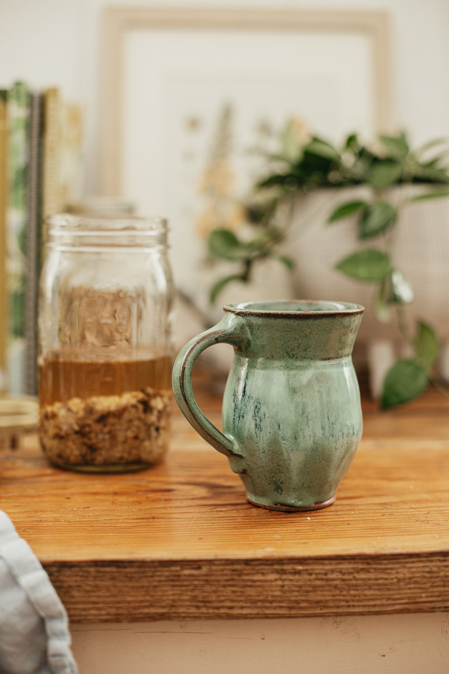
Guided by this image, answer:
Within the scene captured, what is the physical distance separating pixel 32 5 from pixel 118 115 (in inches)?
9.3

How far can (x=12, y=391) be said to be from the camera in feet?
2.38

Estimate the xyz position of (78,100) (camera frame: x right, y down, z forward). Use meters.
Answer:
(-0.22, -0.36, 0.87)

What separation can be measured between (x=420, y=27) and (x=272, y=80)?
0.91 feet

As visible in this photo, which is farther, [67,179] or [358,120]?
[358,120]

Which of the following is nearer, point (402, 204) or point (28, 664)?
point (28, 664)

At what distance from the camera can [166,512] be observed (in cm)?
42

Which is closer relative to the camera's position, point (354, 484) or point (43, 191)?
point (354, 484)

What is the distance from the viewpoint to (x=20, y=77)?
2.99 ft

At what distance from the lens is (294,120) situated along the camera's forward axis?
0.89 meters

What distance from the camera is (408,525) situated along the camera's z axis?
0.39 metres

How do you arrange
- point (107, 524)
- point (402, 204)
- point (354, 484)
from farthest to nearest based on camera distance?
point (402, 204) > point (354, 484) > point (107, 524)

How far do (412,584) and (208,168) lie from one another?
692 mm

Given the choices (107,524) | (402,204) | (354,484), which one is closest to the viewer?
(107,524)

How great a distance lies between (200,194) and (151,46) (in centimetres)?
24

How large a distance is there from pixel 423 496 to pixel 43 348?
0.36m

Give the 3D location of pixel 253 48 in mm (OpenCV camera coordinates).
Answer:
(45, -451, 892)

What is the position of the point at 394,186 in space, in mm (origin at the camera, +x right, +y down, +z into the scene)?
(212, -189, 713)

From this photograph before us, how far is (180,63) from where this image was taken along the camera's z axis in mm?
882

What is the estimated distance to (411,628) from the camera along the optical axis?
37 centimetres

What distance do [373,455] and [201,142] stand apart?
56 cm

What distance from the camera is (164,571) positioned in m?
0.34

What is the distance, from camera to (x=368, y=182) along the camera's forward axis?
0.69 meters
